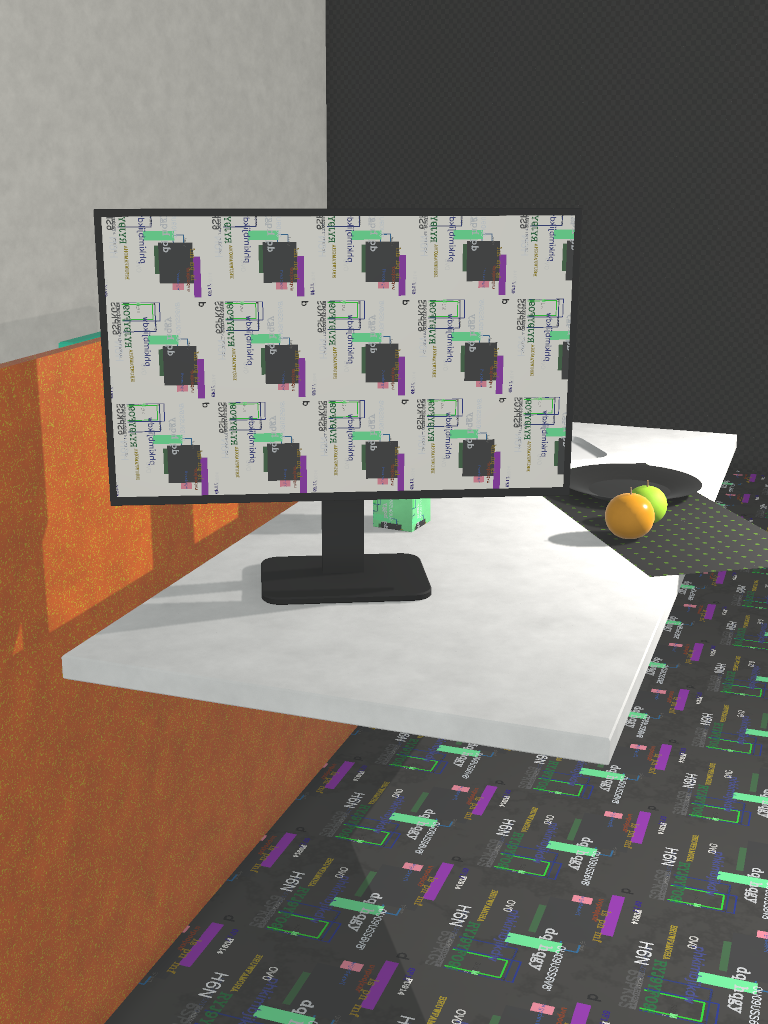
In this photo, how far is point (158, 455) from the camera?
1656 millimetres

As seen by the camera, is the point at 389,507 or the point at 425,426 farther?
the point at 389,507

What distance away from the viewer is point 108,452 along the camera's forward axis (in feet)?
5.41

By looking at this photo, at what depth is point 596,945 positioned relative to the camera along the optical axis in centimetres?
212.2

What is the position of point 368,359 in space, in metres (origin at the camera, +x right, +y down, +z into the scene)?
(-0.020, -0.194, 1.648)

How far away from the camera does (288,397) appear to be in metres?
1.65

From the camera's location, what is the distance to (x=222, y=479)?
5.490 feet

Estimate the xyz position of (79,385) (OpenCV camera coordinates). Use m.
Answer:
(-0.399, -0.166, 1.702)

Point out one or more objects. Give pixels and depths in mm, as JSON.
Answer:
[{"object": "plate", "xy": [631, 476], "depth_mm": 2237}]

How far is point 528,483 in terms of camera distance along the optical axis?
1.72m

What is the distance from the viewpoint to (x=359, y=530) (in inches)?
67.76

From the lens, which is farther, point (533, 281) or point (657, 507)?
point (657, 507)

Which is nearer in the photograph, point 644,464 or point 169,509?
point 169,509

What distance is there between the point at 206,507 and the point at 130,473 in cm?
43.1

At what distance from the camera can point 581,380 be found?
17.614ft

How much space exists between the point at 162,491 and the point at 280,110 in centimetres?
410.1

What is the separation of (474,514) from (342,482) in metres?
0.40

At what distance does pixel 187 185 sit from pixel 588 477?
322.0cm
